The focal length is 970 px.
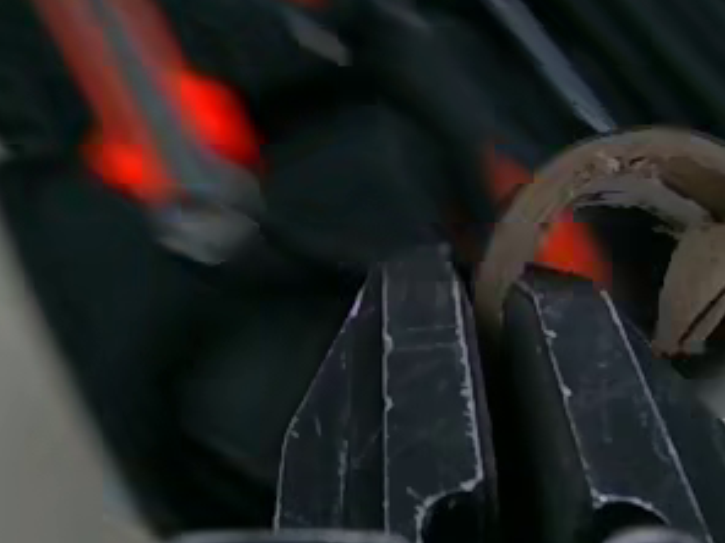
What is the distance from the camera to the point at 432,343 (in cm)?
7.5

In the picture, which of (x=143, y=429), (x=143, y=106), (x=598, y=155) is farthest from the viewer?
(x=143, y=106)

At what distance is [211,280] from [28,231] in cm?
3.7

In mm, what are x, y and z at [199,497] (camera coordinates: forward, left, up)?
(172, 28, -40)

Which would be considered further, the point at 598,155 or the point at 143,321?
the point at 143,321

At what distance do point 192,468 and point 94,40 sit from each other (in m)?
0.102

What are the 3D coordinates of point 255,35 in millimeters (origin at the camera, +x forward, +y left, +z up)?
(220, 24, 54)

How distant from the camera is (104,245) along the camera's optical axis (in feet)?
0.637

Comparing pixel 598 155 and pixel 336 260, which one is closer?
pixel 598 155

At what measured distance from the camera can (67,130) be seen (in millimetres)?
209

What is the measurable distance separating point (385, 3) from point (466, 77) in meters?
0.028

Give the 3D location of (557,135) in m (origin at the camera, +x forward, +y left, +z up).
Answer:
(0.209, -0.042, 0.030)

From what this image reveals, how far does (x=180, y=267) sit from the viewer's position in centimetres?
19.7

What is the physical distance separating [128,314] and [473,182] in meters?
0.073

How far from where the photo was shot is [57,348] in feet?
0.590

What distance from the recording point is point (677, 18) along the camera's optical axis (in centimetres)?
21.4

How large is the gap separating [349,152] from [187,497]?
0.077 meters

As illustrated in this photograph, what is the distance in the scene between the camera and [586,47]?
216 mm

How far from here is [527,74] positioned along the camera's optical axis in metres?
0.216

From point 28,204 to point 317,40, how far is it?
2.87 inches

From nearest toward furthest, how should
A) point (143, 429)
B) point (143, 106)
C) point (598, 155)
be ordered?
point (598, 155)
point (143, 429)
point (143, 106)

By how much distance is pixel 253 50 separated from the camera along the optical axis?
0.219m

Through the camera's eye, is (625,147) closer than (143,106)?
Yes
